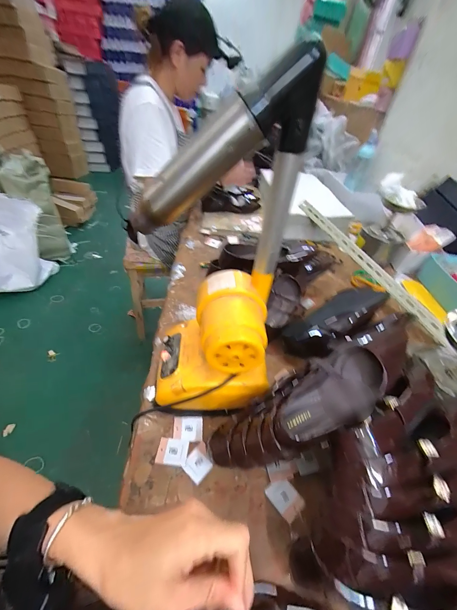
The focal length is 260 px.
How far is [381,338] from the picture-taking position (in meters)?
0.41

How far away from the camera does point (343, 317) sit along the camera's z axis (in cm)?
56.1

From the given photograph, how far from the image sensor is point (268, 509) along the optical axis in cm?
38.5

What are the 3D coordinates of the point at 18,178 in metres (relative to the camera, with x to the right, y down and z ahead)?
(-1.360, -0.817, 1.663)

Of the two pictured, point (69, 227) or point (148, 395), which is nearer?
point (148, 395)

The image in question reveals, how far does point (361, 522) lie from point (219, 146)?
450 mm

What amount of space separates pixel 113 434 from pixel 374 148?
1.79 metres

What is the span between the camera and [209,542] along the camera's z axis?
0.20m

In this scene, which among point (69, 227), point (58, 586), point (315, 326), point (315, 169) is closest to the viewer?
point (58, 586)

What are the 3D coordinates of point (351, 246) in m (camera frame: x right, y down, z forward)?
(0.375, -0.177, 0.785)

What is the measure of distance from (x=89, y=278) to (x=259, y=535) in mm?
1849

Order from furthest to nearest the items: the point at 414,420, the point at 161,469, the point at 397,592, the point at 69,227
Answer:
the point at 69,227
the point at 161,469
the point at 414,420
the point at 397,592

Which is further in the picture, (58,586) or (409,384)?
(409,384)

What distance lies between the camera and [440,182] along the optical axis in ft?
3.15

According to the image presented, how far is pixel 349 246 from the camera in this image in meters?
0.79

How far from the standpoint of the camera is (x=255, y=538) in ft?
1.22

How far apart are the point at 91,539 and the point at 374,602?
0.988ft

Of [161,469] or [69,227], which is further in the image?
[69,227]

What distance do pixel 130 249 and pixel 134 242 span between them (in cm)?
4.7

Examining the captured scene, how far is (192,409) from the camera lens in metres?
0.47

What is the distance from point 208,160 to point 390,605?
522 millimetres

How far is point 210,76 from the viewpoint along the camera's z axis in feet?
3.42

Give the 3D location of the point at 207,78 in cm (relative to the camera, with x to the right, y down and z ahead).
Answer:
(-8.7, -92.5, 105.3)
